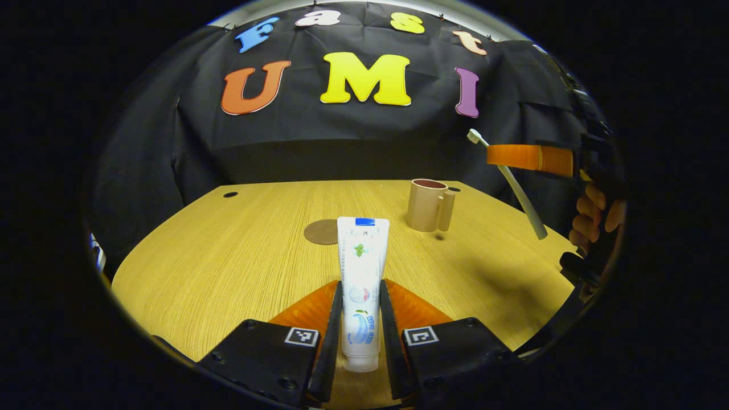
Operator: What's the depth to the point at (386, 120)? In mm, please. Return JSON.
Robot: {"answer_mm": 603}
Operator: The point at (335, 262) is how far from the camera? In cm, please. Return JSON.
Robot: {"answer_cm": 25.3}
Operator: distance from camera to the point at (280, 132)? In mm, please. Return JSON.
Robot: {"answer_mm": 554}
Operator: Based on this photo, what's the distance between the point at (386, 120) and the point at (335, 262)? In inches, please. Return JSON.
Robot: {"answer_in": 23.4}
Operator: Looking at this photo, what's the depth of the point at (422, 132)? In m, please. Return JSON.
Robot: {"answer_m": 0.641}
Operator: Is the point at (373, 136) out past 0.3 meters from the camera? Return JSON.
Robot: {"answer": true}
